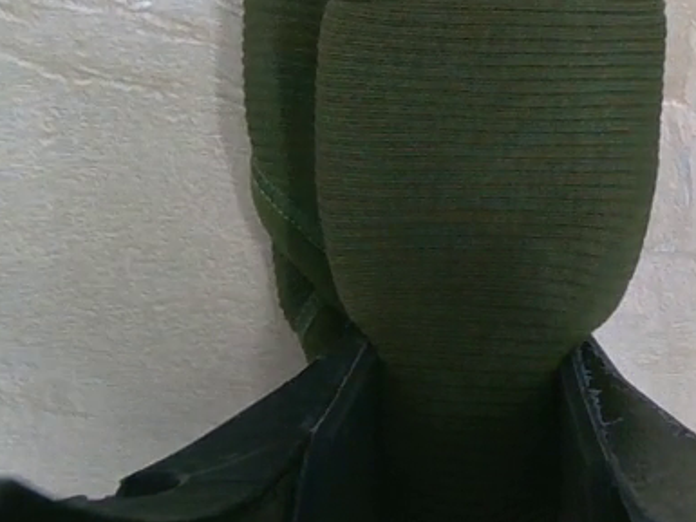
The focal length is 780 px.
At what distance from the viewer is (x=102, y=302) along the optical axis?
147mm

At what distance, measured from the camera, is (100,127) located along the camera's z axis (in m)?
0.140

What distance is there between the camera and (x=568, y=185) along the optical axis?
10.6 centimetres

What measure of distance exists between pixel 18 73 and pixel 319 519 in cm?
9.6

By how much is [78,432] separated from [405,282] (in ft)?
0.233

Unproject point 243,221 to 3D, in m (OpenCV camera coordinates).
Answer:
(-0.018, -0.007, 0.148)

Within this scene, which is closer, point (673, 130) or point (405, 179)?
point (405, 179)

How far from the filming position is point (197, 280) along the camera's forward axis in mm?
149

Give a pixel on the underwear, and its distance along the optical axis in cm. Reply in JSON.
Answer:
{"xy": [489, 177], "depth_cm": 10.7}

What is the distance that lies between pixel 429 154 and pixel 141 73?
0.057 meters

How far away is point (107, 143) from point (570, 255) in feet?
0.264

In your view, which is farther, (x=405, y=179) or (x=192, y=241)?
(x=192, y=241)

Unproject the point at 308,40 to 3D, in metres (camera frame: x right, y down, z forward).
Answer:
(-0.006, -0.035, 0.125)

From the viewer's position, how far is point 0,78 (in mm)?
136

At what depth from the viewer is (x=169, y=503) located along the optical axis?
0.070 metres

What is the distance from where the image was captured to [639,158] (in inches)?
4.27

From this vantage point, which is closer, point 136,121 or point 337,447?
point 337,447

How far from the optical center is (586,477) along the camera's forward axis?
7.3 centimetres
